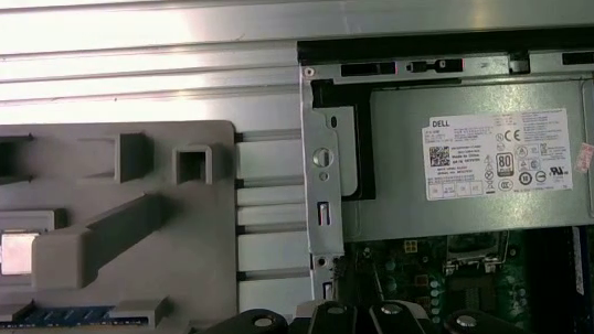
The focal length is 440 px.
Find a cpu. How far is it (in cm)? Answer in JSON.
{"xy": [19, 255], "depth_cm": 34.9}
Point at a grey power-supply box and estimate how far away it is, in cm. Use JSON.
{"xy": [473, 203], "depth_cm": 22.4}
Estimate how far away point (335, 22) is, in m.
0.385
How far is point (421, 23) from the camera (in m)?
0.387
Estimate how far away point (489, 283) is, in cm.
36.3
